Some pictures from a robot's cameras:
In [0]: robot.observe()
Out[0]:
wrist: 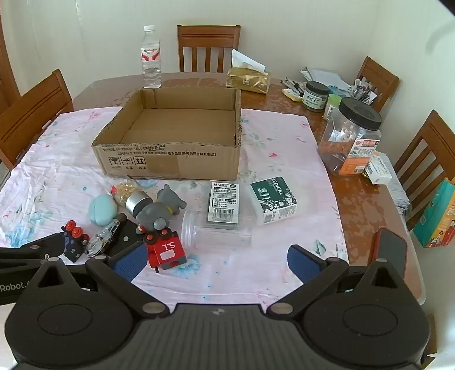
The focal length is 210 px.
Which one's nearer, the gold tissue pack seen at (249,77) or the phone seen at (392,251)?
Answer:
the phone
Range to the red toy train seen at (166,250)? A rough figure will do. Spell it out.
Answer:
two hundred fifty-seven millimetres
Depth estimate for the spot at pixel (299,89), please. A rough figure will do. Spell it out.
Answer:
six hundred sixty-nine millimetres
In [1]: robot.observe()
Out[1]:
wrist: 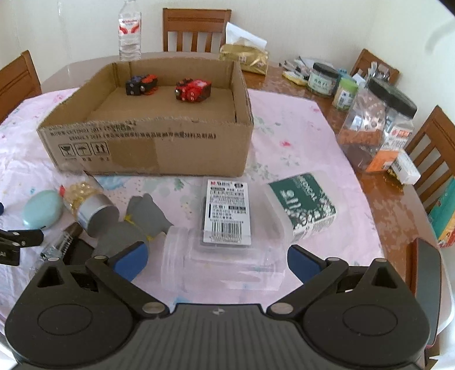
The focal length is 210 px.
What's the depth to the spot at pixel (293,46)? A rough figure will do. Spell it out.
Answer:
one thousand one hundred thirty-seven millimetres
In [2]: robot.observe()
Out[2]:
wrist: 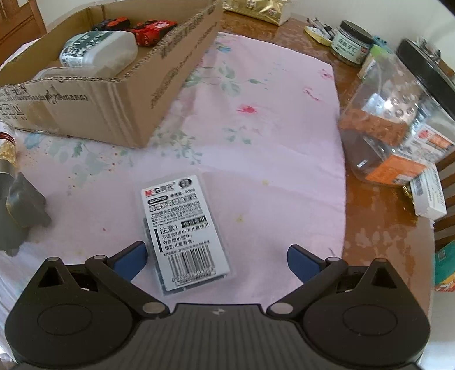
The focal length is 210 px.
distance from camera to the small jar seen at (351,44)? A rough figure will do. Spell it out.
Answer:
two hundred eighty-six millimetres
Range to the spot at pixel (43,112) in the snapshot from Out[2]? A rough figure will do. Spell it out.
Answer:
one hundred thirty-nine millimetres
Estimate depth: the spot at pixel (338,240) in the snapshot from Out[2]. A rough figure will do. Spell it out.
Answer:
one hundred sixty-six millimetres
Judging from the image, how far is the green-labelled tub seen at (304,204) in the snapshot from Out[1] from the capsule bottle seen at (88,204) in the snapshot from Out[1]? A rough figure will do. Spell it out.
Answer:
one hundred ninety-seven millimetres
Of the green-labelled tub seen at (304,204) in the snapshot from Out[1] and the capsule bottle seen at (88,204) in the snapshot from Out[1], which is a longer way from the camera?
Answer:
the green-labelled tub
